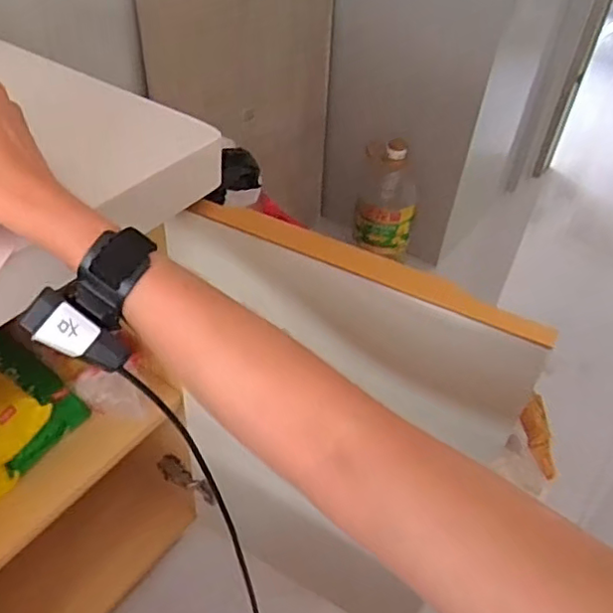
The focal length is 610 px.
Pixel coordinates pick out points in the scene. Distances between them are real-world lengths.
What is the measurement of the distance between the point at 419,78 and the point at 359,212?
357 mm

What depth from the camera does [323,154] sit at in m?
1.708

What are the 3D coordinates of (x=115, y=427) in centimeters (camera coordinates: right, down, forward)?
(-22.6, 14.3, 70.6)

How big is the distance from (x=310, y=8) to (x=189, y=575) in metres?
1.186

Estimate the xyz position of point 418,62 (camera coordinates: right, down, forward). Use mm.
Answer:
(264, -578, 1442)

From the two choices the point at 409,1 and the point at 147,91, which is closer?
the point at 147,91

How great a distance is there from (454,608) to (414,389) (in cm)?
25.9

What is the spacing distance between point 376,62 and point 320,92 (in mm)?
155

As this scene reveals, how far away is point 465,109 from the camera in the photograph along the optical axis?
1383mm

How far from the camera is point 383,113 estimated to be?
61.62 inches

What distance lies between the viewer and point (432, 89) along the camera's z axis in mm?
1435

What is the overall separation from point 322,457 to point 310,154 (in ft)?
4.498

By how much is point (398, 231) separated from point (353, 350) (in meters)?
1.079

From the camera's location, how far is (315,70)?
1.487 meters

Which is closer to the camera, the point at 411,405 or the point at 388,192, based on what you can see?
the point at 411,405

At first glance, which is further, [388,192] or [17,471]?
[388,192]

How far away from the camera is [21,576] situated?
0.914 metres

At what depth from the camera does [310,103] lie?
1.541m

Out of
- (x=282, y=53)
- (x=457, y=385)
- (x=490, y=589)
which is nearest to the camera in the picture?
(x=490, y=589)

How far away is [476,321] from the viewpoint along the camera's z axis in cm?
47.7

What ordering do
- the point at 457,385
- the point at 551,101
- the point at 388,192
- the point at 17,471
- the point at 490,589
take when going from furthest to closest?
the point at 551,101 → the point at 388,192 → the point at 17,471 → the point at 457,385 → the point at 490,589

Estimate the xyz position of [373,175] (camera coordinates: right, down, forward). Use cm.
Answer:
(16.9, -33.6, 155.8)

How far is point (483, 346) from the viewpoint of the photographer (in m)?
0.482
